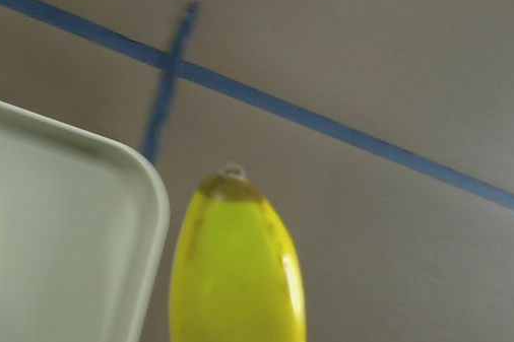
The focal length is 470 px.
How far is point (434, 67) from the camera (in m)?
0.306
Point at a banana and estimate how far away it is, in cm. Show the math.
Location: (237, 313)
Endpoints: (172, 277), (301, 277)
Size in pixels = 301 − 172 = 129 px
Physical size ≈ 3.7 cm
Distance from the camera = focal length × physical size ÷ size in pixels = 470 × 3.7 ÷ 129 = 13.5 cm
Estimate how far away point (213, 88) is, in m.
0.263
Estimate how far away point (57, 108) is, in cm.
23.8
